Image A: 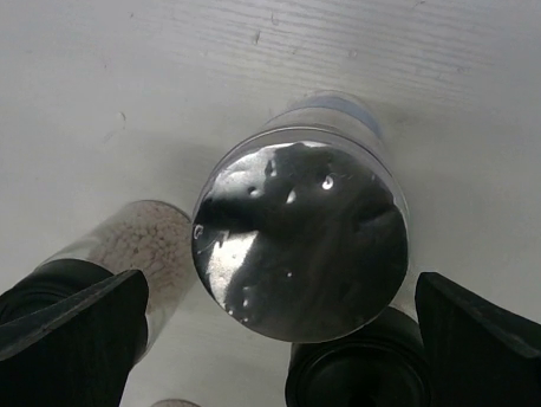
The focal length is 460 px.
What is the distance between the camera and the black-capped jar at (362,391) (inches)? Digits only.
7
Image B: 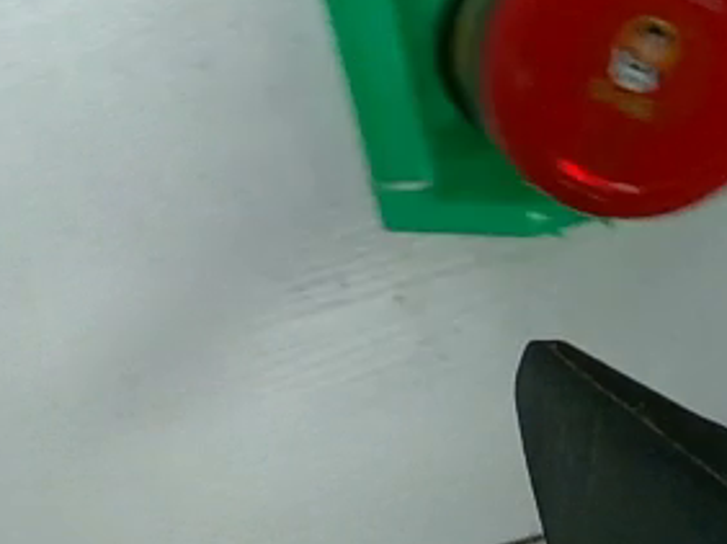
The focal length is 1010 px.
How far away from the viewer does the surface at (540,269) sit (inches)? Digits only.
15
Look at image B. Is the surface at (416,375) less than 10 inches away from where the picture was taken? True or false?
false
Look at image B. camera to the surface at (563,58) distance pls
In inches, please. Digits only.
8
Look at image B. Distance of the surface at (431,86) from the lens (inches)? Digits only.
14
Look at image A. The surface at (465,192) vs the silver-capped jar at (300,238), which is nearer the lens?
silver-capped jar at (300,238)
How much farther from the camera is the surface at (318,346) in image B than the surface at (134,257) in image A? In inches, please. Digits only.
6
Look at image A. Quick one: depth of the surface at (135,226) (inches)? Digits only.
10
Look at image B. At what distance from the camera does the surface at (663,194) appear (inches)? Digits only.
9
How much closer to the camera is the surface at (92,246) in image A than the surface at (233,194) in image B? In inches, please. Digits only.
5
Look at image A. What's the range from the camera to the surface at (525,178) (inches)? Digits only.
10
